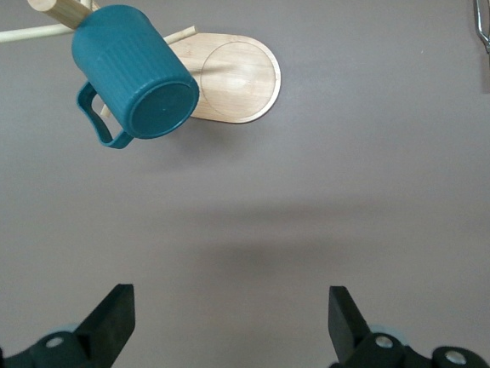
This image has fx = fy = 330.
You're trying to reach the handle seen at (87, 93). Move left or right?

left

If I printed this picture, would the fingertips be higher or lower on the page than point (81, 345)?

higher

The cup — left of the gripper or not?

yes

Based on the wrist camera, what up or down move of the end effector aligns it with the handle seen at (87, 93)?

0.121 m up

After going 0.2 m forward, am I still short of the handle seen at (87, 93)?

no

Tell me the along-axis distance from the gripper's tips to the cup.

roughly 0.113 m

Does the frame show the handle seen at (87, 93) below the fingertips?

no

